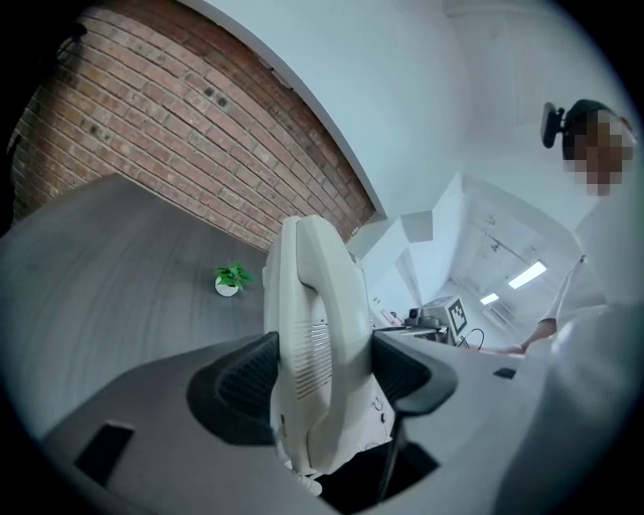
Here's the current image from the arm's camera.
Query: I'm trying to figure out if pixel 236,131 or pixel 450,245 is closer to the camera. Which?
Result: pixel 236,131
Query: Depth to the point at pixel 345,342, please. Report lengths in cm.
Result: 8
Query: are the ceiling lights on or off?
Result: on
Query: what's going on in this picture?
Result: a gripper with two black fingers is holding an off-white plastic object with a handle-like loop, in a room with a brick wall and a person off to the right.
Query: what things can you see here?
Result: black gripper fingers, off-white plastic object, small potted plant, brick wall, grey surface, person, ceiling lights
